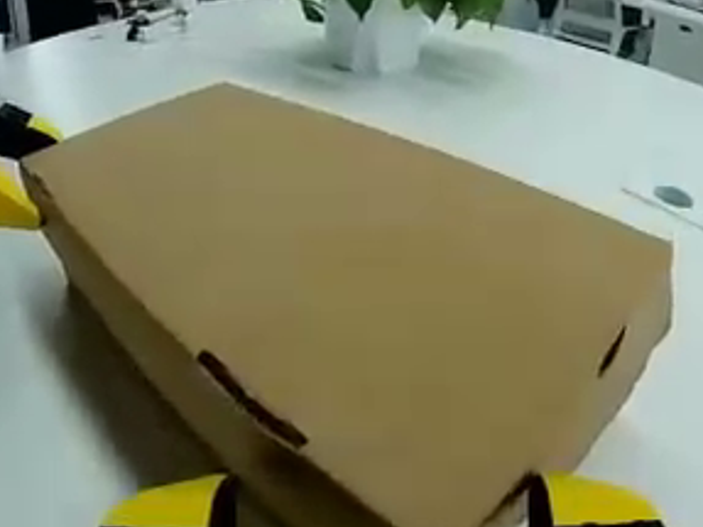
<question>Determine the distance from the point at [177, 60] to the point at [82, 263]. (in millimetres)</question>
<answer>737mm.</answer>
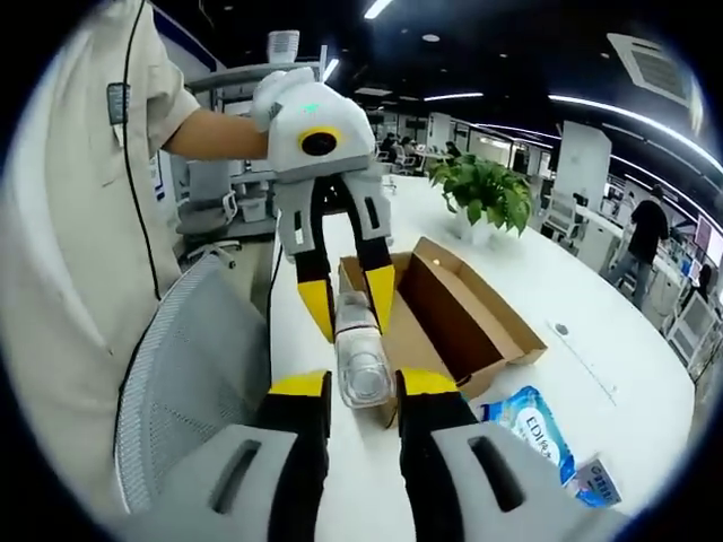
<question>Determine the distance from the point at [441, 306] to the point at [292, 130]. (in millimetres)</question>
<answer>348mm.</answer>
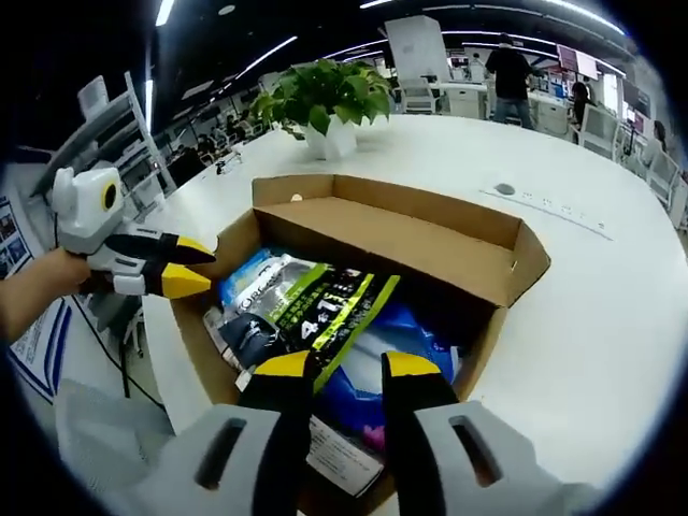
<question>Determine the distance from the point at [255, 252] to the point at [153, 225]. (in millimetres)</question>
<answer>933mm.</answer>
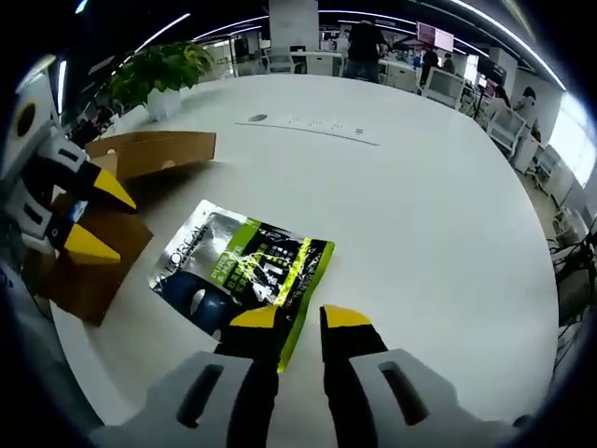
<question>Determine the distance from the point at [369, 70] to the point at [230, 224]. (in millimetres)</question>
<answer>2721mm.</answer>
